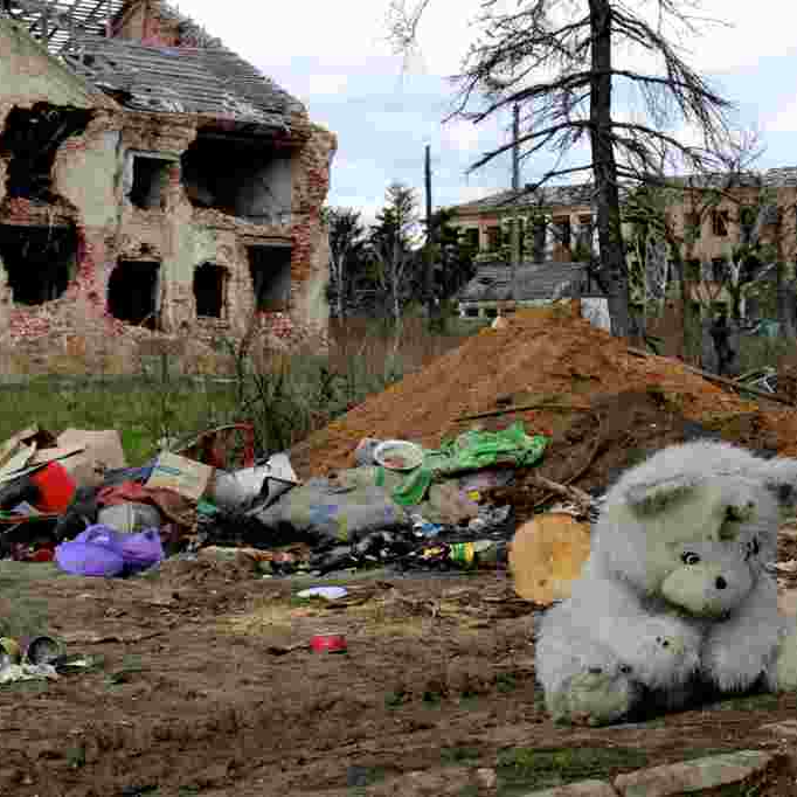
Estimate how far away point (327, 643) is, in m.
6.22
